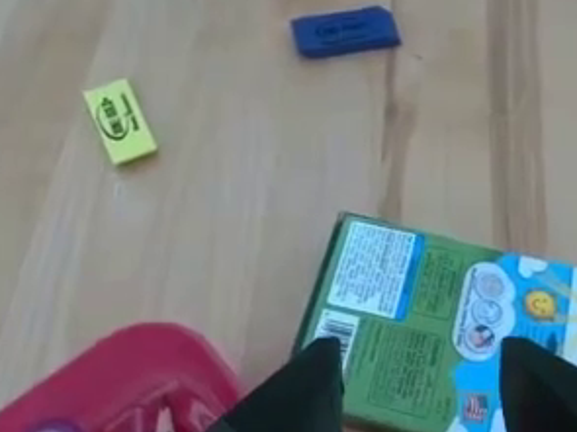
(1) How far back from the lens is the spot at pixel (67, 233)? I need it in centimetres. A rough figure will do. Digits only.
Solution: 27
(2) 5 centimetres — is the spot at pixel (220, 427) closer than that to the camera?
Solution: No.
(3) Is the separation between the spot at pixel (401, 405) and the camera under 8.6 centimetres?
Solution: No.
(4) How far is the spot at pixel (294, 110) to the spot at pixel (401, 405)? I need it in centimetres. A rough figure will do. Digits only.
Solution: 15
(5) What's the depth to the spot at pixel (306, 22)? I need it in centimetres. A rough figure will do. Digits only.
Solution: 31
(6) Could you tell me how far apart the spot at pixel (220, 427) and the spot at pixel (102, 120) really are? I need it in centimetres. A rough figure will do. Digits only.
Solution: 24
(7) Camera-to-spot at pixel (294, 110) range? I need it in centimetres. A rough figure will do. Digits only.
Solution: 29
(8) What distance separates the spot at pixel (102, 120) from the camera? I need it in centimetres. A rough figure will do. Digits only.
Solution: 29
